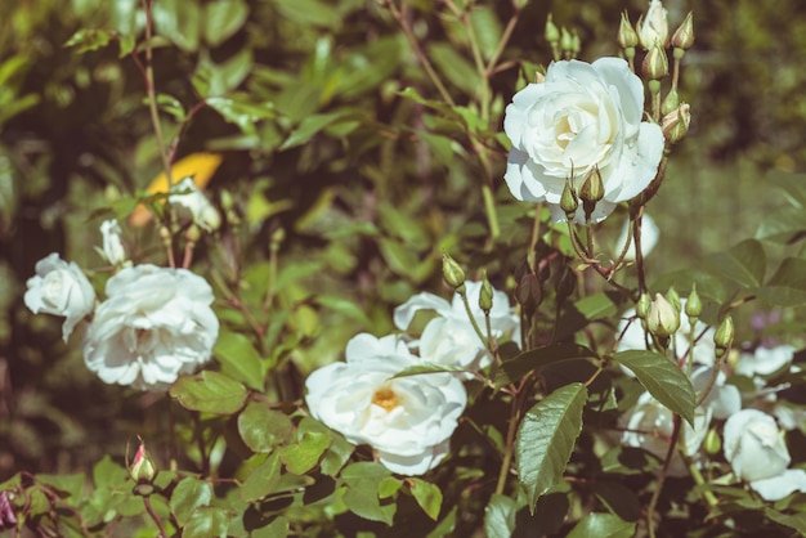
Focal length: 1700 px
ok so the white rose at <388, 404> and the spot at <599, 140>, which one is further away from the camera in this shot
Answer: the white rose at <388, 404>
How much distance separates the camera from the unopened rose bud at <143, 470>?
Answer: 31.0 inches
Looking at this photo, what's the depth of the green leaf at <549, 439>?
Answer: 29.3 inches
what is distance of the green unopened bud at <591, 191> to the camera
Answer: 28.6 inches
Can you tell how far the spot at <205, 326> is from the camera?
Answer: 35.3 inches
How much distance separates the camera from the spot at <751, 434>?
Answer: 34.2 inches
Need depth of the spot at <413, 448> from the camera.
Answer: 33.1 inches
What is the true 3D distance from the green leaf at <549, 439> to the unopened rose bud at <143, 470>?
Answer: 7.5 inches
